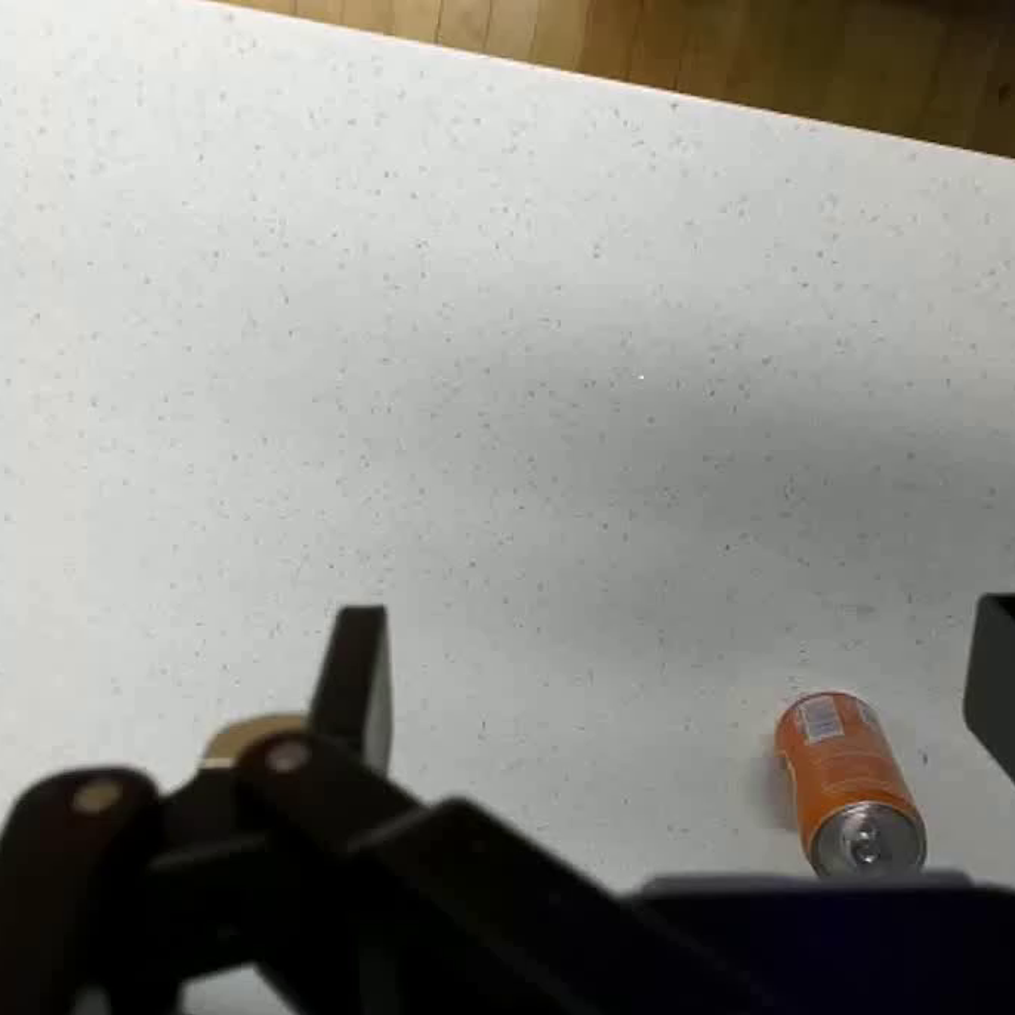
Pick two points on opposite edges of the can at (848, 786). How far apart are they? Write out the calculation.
Real size ≈ 5.2 cm
Endpoints: (795, 801), (899, 772)
Size in pixels = √((899 - 795)² + (801 - 772)²) = 108 px
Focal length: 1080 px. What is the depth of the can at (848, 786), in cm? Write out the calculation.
Depth = focal length · real size / size in pixels = 1080 · 5.2 / 108 = 52.0 cm
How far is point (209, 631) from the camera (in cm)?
62.7
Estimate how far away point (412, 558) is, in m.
0.60
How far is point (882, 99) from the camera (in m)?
1.34
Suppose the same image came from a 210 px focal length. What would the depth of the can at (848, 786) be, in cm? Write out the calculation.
Depth = focal length · real size / size in pixels = 210 · 5.2 / 108 = 10.1 cm
